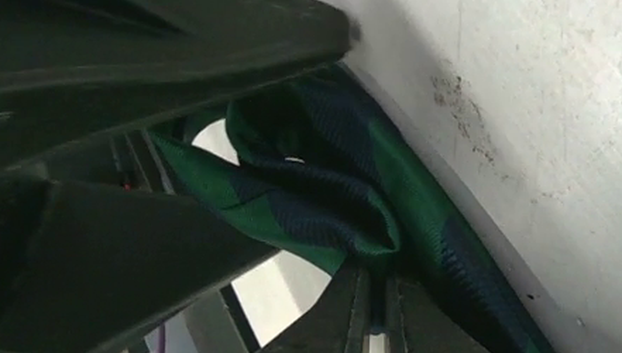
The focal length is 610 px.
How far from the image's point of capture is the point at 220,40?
12.6cm

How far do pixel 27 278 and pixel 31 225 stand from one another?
0.056 ft

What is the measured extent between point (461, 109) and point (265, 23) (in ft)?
0.149

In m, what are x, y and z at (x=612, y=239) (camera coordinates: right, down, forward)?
(0.048, 0.010, 0.091)

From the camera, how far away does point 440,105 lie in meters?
0.123

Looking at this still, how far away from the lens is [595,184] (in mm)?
92

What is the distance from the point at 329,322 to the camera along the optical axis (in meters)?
0.098

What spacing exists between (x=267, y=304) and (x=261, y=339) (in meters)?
0.038

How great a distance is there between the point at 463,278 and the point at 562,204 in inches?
1.08

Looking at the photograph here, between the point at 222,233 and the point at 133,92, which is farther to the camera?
the point at 222,233

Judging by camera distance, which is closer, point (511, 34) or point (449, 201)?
point (511, 34)

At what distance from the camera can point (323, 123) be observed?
0.483ft

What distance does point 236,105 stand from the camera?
0.535 ft

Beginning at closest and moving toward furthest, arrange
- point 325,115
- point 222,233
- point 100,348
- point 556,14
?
point 556,14, point 325,115, point 100,348, point 222,233

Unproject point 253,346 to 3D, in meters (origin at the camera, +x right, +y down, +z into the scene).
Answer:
(-0.031, 0.093, 0.338)

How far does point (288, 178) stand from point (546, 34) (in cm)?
7.3

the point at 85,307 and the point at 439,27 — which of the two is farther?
the point at 85,307

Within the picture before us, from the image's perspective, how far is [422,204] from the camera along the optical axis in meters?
0.126

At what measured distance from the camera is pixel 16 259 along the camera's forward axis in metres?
0.190

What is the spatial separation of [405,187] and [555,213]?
3.6cm

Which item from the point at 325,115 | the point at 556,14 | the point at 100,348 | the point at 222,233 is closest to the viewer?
the point at 556,14

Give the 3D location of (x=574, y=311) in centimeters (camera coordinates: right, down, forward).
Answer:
(4.7, 2.4, 10.4)

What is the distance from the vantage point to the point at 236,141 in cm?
16.1
